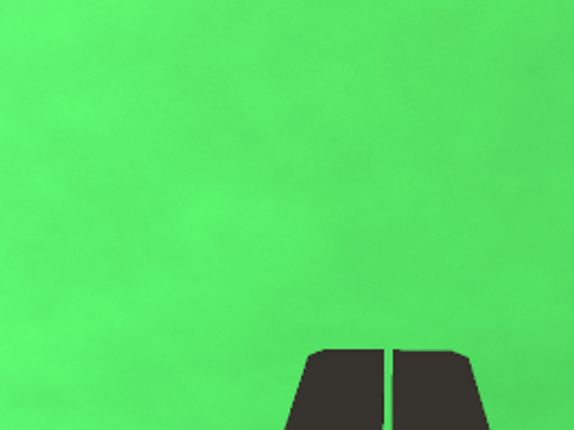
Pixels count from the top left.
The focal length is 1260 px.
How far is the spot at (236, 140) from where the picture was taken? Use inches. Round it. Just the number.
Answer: 15
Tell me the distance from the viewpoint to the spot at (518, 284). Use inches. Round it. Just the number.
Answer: 16
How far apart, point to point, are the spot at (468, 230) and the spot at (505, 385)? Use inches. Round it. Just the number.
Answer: 3
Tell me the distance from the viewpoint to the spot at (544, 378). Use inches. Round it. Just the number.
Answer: 18
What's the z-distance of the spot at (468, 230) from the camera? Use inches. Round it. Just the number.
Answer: 16
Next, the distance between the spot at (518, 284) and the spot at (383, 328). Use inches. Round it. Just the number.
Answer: 2
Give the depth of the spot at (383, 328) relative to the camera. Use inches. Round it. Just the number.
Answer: 17
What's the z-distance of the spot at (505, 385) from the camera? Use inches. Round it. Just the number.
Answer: 18
